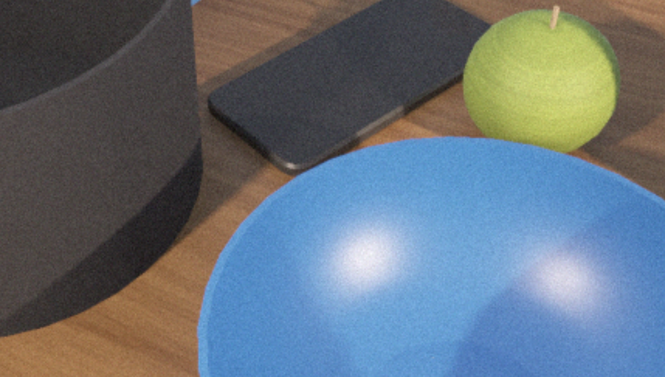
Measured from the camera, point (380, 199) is 0.372 m away.
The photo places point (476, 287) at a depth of 0.379 m.
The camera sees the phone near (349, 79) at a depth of 0.477 m.
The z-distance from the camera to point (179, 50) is 0.357 m.
